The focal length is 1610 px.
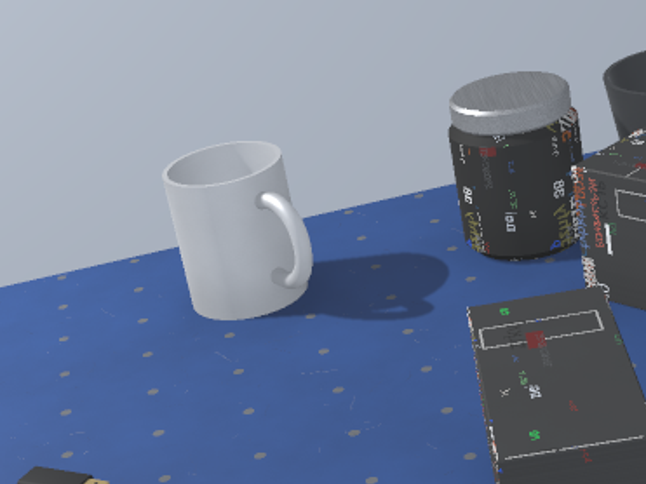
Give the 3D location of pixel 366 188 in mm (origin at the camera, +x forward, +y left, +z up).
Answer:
(1358, -37, 45)

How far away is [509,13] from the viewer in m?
1.32

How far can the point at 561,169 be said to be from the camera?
0.93m

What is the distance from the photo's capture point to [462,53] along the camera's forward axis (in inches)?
52.28

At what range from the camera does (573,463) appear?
60.2 cm

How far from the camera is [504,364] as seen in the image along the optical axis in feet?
2.20

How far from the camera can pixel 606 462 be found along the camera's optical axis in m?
0.60

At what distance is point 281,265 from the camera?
3.081 ft

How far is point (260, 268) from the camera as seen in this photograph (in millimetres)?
932

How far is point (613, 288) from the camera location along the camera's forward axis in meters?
0.87
